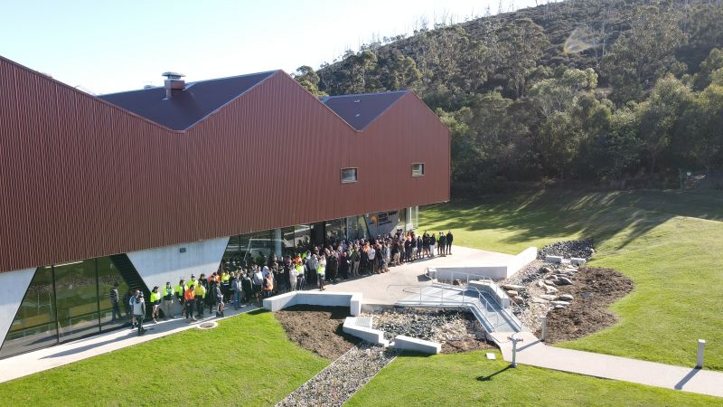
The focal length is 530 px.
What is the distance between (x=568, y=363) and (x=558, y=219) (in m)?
29.8

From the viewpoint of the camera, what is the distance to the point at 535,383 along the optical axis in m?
13.0

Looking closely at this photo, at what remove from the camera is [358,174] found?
27.1 metres

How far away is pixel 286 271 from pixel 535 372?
1083 cm

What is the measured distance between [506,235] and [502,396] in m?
25.7

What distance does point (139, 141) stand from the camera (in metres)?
18.2

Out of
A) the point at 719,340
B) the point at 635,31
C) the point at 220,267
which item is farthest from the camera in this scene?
the point at 635,31

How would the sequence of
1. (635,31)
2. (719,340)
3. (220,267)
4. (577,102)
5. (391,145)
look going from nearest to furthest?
1. (719,340)
2. (220,267)
3. (391,145)
4. (577,102)
5. (635,31)

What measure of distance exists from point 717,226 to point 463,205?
26.8 meters

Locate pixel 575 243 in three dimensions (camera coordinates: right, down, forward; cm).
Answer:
(1285, 242, 3181)

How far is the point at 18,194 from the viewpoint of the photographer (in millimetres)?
15391

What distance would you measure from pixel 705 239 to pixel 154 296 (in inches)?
1010

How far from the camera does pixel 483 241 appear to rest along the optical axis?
115ft

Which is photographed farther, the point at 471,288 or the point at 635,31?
the point at 635,31

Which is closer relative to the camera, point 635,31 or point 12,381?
point 12,381

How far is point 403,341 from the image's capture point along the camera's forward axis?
16281mm

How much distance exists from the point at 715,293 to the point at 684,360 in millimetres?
5784

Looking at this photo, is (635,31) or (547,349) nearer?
(547,349)

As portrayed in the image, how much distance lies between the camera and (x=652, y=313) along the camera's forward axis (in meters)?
17.4

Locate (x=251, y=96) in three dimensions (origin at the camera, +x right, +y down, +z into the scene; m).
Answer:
(-4.53, -4.41, 21.81)

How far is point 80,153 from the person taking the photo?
1672 cm

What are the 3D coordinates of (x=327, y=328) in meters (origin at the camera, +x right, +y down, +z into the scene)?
(-1.17, 4.34, 18.34)

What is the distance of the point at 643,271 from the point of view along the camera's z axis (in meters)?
23.1
